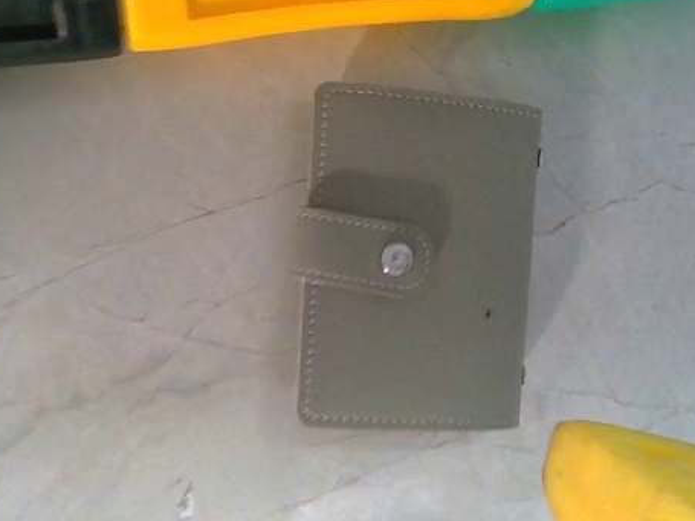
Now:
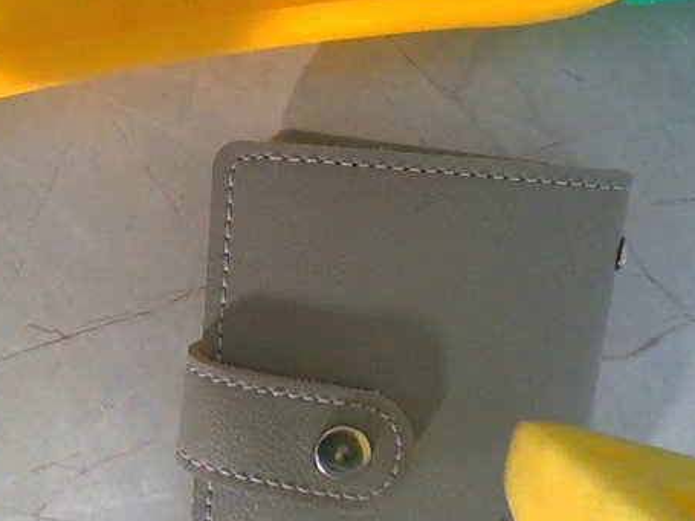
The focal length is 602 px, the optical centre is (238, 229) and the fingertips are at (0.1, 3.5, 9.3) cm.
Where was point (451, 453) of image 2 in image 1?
[456, 264]
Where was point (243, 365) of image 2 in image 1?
[336, 208]
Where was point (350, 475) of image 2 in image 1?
[401, 273]
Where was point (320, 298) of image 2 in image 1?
[378, 171]
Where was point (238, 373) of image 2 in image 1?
[333, 212]
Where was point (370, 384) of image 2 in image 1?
[410, 219]
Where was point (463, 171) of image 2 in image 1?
[453, 101]
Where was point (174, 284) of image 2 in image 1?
[278, 179]
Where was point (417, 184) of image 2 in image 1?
[428, 108]
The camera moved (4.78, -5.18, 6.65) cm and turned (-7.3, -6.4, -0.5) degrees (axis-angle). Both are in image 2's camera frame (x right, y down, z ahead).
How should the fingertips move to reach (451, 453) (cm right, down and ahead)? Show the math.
Match in image 1: (456, 264)
Lens distortion: small
Without the rotation = (456, 264) rotated by (7.3, 6.4, 0.5) degrees = (536, 189)
Disparity in y = 189 − 453 = -264 px
Pixels from centre = 189 − 229 = -40 px
Depth = (focal length × move down − pixels from centre × move ahead) / disparity = (602 × (-5.18) − (-40) × 6.65) / (-264) = (-3118.36 − (-266)) / (-264) = -2852.36 / (-264) = 10.8 cm
Right of the camera = (x − centre x) × depth / focal length = (451 − 238) × 10.8 / 602 = 3.8 cm
Down from the camera = (y − centre y) × depth / focal length = (453 − 229) × 10.8 / 602 = 4.0 cm
From the fingertips = (right, down, depth) − fingertips = (3.8, 4.0, 10.8) − (0.1, 3.5, 9.3) = (3.7, 0.5, 1.5) cm
If I closed now, would that point be between the fingertips? maybe
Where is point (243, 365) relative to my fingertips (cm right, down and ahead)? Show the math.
Match in image 1: (336, 208)
Lens distortion: small
Without the rotation = (336, 208) rotated by (7.3, 6.4, 0.5) degrees = (409, 130)
Disparity in y = 130 − 365 = -235 px
Pixels from centre = 130 − 229 = -99 px
Depth = (focal length × move down − pixels from centre × move ahead) / disparity = (602 × (-5.18) − (-99) × 6.65) / (-235) = (-3118.36 − (-658.35)) / (-235) = -2460.01 / (-235) = 10.5 cm
Right of the camera = (x − centre x) × depth / focal length = (243 − 238) × 10.5 / 602 = 0.1 cm
Down from the camera = (y − centre y) × depth / focal length = (365 − 229) × 10.5 / 602 = 2.4 cm
From the fingertips = (right, down, depth) − fingertips = (0.1, 2.4, 10.5) − (0.1, 3.5, 9.3) = (0.0, -1.1, 1.2) cm
If I closed now, would that point be between the fingertips? no
